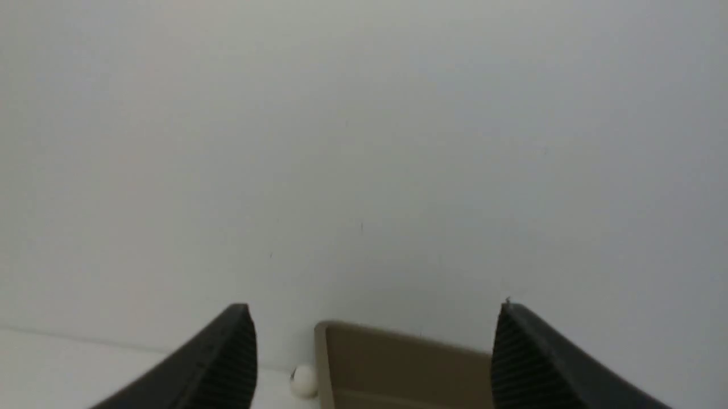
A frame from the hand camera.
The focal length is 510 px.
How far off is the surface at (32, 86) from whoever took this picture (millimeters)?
I'd say 519 millimeters.
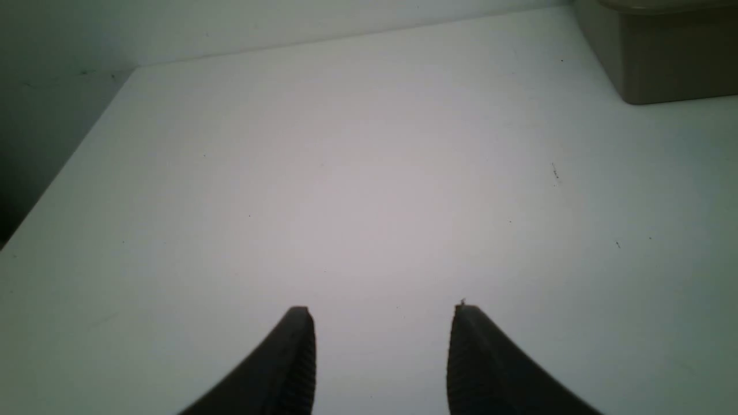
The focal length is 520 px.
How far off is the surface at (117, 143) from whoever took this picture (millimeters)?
I'd say 463 millimeters.
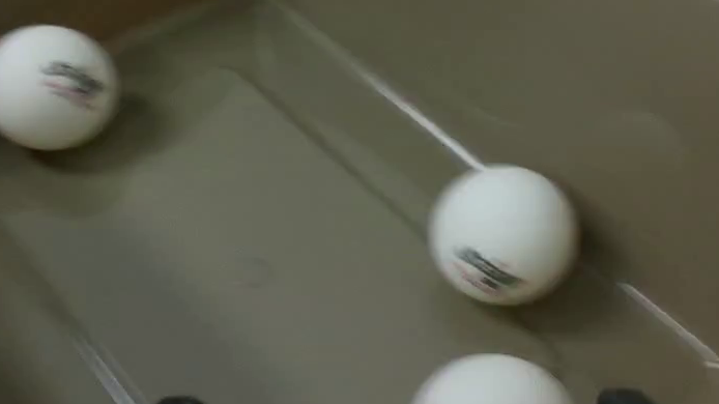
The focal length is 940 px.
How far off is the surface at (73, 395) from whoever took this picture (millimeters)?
I'd say 259 millimeters.
